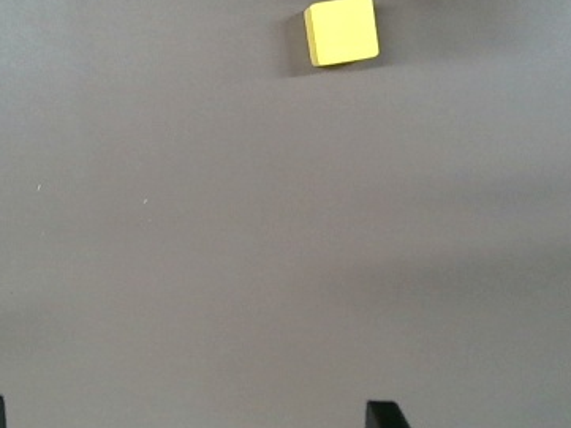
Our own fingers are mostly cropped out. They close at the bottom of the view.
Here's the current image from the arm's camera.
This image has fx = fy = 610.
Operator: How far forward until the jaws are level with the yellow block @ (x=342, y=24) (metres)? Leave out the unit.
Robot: 0.346
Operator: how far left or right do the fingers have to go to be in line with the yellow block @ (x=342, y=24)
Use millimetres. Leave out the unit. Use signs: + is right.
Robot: 103
